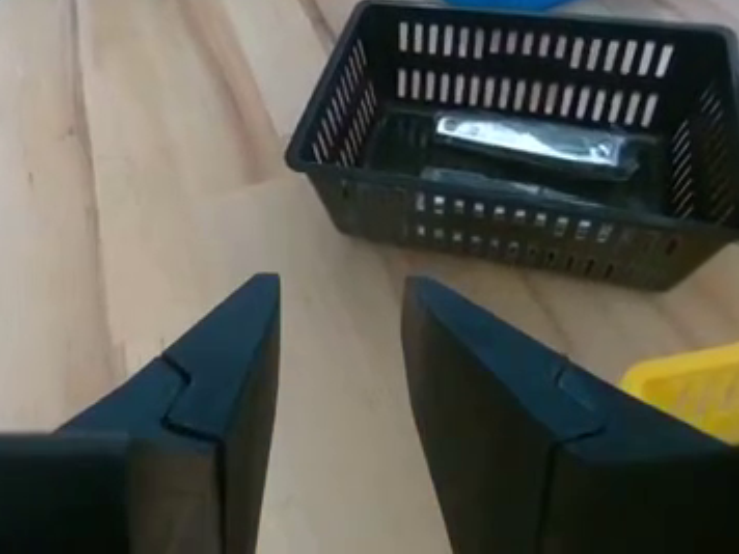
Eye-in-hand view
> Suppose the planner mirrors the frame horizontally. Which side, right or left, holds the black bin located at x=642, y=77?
left
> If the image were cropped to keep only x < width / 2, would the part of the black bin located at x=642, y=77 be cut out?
yes
